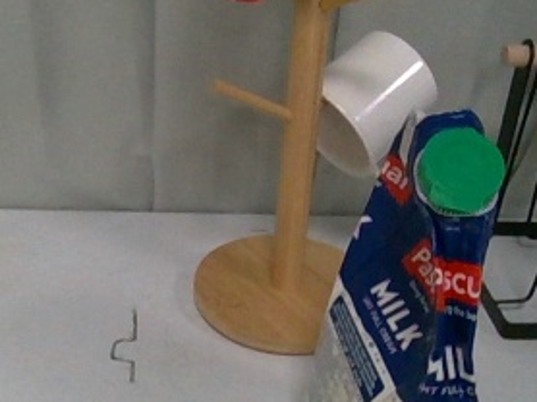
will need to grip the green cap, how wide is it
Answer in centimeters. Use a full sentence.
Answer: To fit around the green cap, the fingers should spread 3.1 cm.
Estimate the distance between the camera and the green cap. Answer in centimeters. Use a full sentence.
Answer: In this image, the depth of the green cap is roughly 28.1 cm.
